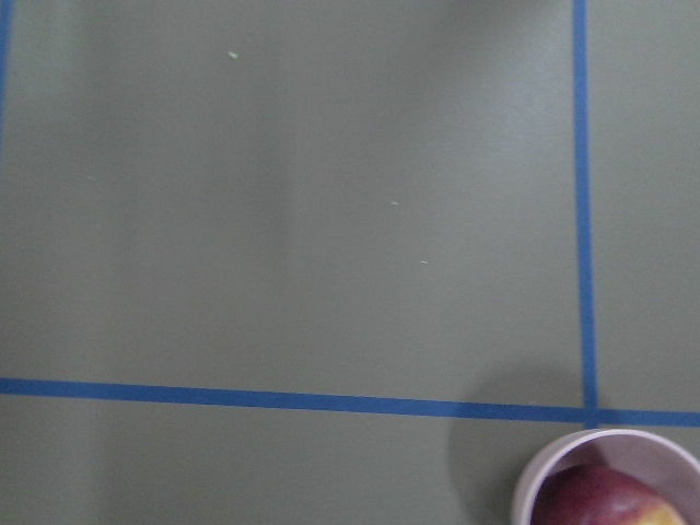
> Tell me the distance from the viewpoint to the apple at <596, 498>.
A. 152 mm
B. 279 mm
B. 279 mm
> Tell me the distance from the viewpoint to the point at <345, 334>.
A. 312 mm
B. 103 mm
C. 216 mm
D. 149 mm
A. 312 mm
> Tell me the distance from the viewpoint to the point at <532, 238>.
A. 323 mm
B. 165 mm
A. 323 mm
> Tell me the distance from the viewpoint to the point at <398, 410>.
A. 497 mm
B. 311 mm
B. 311 mm
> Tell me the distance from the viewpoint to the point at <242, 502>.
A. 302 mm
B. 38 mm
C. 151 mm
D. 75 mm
A. 302 mm
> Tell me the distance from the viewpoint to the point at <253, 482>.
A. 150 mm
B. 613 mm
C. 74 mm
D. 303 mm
D. 303 mm
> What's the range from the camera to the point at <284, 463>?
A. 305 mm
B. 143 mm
A. 305 mm
